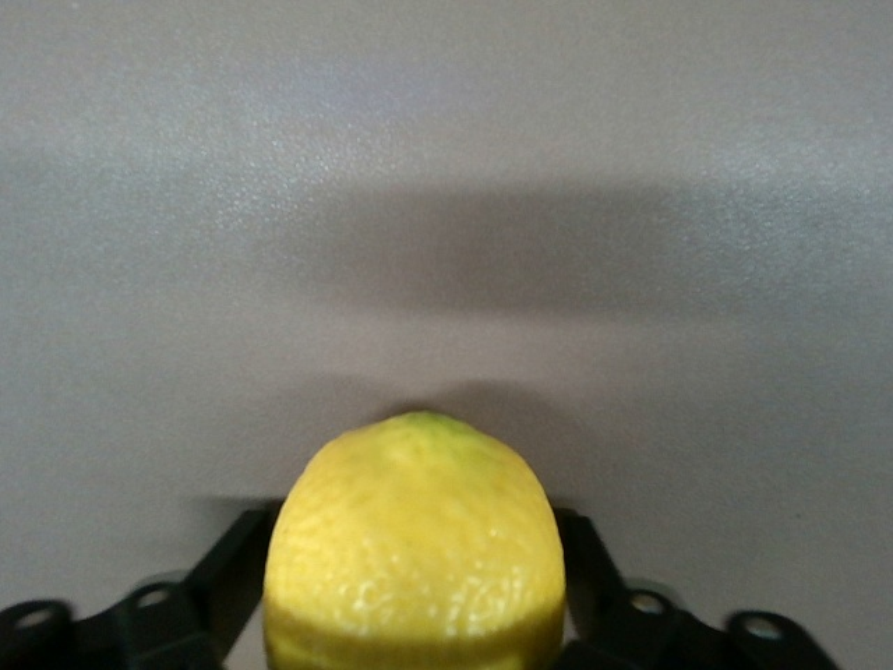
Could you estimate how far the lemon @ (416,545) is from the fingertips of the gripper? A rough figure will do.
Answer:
about 8 centimetres
